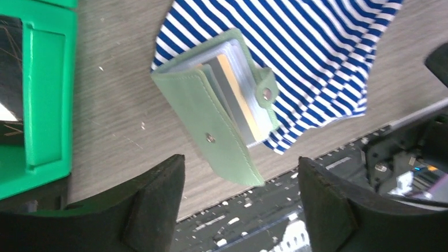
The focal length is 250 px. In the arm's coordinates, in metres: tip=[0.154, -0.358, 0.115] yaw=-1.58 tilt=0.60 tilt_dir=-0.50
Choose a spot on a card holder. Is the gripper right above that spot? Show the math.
Card holder: pixel (184, 86)
Going straight down, the gripper lands at: (227, 143)
Gap right in the picture ≈ -0.025 m
Gap up in the picture ≈ 0.040 m
Picture right, in the arm's axes = (cos(yaw), sin(yaw)) = (cos(-1.58), sin(-1.58)) = (-0.009, -1.000)
Picture up, in the arm's axes = (-sin(yaw), cos(yaw)) = (1.000, -0.009)
Move = gap right × picture right + gap up × picture up = -0.025 × (-0.009, -1.000) + 0.040 × (1.000, -0.009) = (0.040, 0.025) m
New position = tip + move = (0.154, -0.358) + (0.040, 0.025) = (0.194, -0.333) m
Length of the move = √(0.040² + 0.025²) = 0.047 m
Lined up (within 0.02 m)? 0.047 ≥ 0.02, so no
